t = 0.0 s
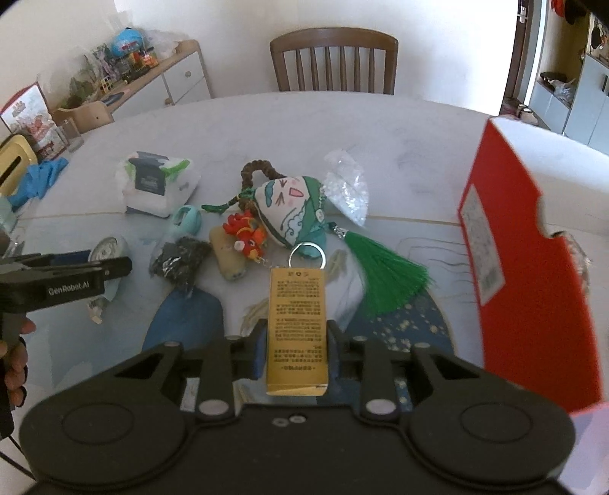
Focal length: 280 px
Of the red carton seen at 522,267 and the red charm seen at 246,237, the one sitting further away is the red charm.
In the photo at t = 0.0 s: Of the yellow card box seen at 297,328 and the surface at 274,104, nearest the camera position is the yellow card box seen at 297,328.
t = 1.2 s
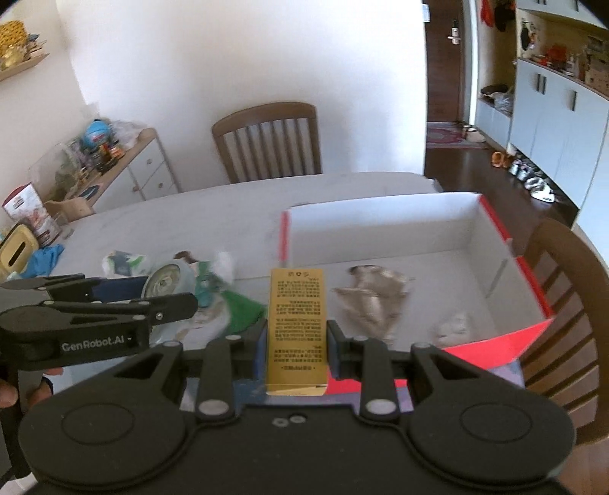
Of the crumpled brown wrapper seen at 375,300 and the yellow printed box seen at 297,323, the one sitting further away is the crumpled brown wrapper.
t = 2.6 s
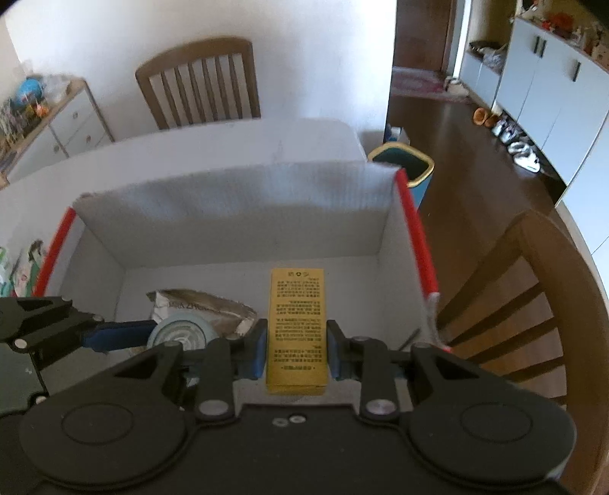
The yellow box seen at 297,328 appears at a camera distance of 131 millimetres.
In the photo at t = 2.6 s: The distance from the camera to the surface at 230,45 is 748 millimetres.
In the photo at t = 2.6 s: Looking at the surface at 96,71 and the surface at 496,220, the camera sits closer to the surface at 96,71.
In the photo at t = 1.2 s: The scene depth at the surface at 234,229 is 548 millimetres.
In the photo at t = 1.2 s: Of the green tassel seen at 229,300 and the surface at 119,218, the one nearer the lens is the green tassel seen at 229,300.
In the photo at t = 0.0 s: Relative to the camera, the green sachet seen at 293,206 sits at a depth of 222 millimetres.
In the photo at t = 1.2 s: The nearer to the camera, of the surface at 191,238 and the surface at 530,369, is the surface at 191,238.
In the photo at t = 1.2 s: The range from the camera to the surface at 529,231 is 1383 millimetres.
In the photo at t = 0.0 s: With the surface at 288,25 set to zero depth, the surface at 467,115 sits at -433 millimetres.
